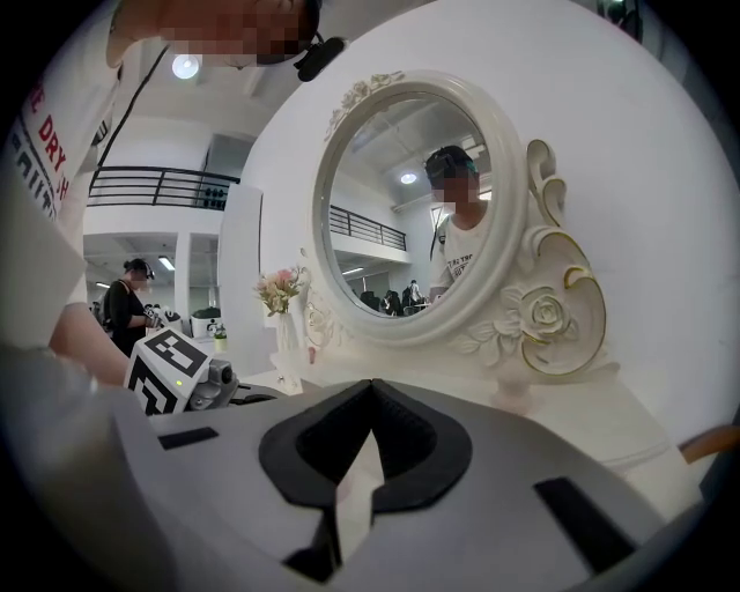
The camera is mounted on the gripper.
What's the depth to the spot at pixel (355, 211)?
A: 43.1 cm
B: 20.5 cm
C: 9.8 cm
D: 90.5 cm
A
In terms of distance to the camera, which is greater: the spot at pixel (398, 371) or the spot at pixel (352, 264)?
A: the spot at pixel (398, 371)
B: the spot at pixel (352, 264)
B
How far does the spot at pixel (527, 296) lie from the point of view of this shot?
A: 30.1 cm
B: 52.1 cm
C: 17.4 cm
C
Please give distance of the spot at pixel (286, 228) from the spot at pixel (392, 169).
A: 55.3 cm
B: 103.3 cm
A
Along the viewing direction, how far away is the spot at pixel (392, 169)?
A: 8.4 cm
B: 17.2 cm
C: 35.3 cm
C
